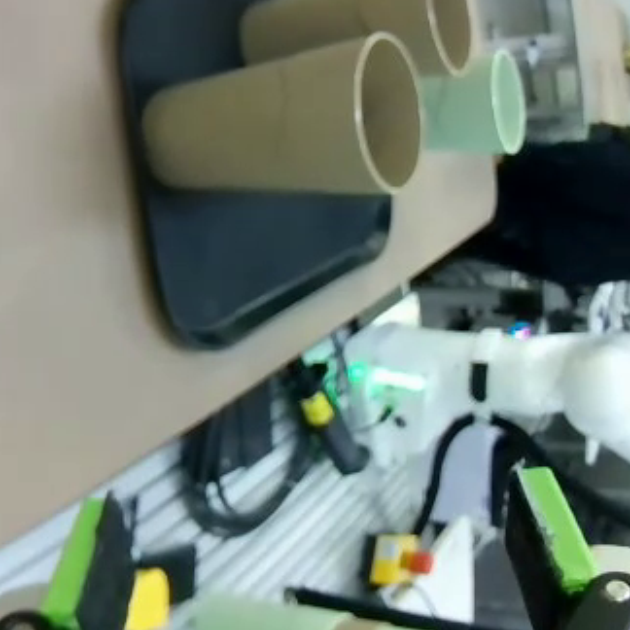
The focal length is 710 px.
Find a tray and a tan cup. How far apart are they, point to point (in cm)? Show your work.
Tray: pixel (228, 253), depth ~ 51.2 cm
Tan cup: pixel (286, 117), depth ~ 36.8 cm
Offset across the image ~ 8.2 cm
Depth offset = 51.2 - 36.8 = 14.4 cm
Straight-line distance = sqrt(offset across the image**2 + depth offset**2) = sqrt(8.2**2 + 14.4**2) = 16.6 cm
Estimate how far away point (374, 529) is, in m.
1.035
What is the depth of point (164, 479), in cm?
66.1
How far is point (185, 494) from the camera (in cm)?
68.9
